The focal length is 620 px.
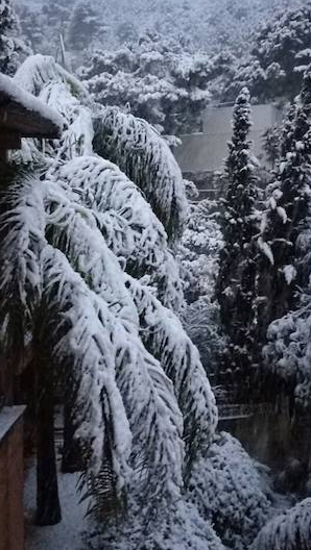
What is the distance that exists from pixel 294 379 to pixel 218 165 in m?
12.1

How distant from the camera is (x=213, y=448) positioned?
997 cm

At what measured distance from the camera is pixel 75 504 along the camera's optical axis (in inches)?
333

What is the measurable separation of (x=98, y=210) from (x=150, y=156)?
1.68m

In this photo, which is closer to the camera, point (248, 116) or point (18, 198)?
point (18, 198)

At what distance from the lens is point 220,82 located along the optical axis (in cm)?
2574

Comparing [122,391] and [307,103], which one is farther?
[307,103]

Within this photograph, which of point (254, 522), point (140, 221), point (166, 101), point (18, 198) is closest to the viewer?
point (18, 198)

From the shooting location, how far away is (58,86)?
7092 millimetres

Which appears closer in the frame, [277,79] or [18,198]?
[18,198]

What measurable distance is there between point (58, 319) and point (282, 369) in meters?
9.73

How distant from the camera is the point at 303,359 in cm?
1268

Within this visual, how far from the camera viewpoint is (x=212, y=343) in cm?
1588

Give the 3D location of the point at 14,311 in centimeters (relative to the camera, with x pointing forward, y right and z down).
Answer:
(401, -92, 24)

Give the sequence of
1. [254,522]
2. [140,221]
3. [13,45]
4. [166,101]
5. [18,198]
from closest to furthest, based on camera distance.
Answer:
1. [18,198]
2. [140,221]
3. [254,522]
4. [13,45]
5. [166,101]

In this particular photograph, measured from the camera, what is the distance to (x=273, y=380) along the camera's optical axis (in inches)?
603

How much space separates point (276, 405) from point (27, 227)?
1247 centimetres

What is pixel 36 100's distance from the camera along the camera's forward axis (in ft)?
11.1

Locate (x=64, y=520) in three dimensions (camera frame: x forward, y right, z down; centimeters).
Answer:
(796, -116, 310)

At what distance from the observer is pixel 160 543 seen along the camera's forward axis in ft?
22.9

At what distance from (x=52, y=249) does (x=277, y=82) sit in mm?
22440

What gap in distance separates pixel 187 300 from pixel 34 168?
13.4m

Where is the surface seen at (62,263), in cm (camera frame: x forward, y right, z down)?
(440, -67, -9)
